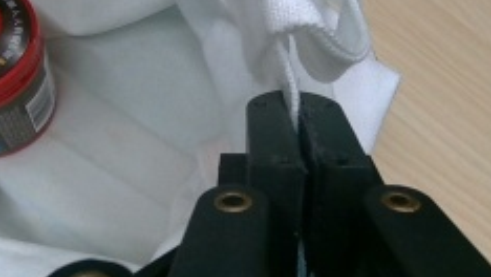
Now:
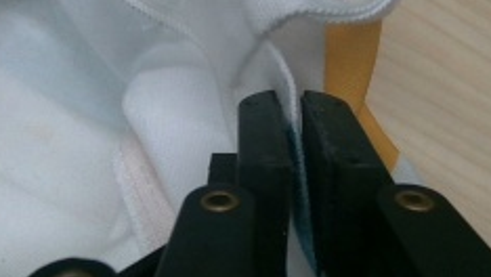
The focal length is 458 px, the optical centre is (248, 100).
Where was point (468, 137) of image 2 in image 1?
[397, 176]
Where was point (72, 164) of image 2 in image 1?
[134, 158]
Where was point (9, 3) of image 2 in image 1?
[99, 42]
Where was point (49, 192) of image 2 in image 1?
[117, 175]
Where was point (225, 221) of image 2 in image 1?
on the gripper
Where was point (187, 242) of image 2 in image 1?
on the gripper
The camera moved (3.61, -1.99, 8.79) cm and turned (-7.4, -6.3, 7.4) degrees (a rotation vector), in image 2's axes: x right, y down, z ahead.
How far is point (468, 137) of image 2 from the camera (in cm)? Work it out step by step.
Same point in image 1: (397, 176)
Lens distortion: small
With the camera's turn undone = (397, 176) rotated by (7.4, 6.3, -7.4) degrees = (458, 95)
Shift in y = 95 - 137 = -42 px
Pixels from centre = 95 - 100 = -5 px
Depth = (focal length * move down - pixels from centre * move ahead) / shift = (458 * (-1.99) - (-5) * 8.79) / (-42) = (-911.42 - (-43.95)) / (-42) = -867.47 / (-42) = 20.7 cm
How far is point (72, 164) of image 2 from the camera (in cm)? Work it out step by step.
Same point in image 1: (134, 158)
Lens distortion: small
With the camera's turn undone = (134, 158) rotated by (7.4, 6.3, -7.4) degrees = (191, 109)
Shift in x = 191 - 72 = 119 px
Pixels from centre = 191 - 248 = -57 px
Depth = (focal length * move right - pixels from centre * move ahead) / shift = (458 * 3.61 - (-57) * 8.79) / 119 = (1653.38 - (-501.03)) / 119 = 2154.41 / 119 = 18.1 cm
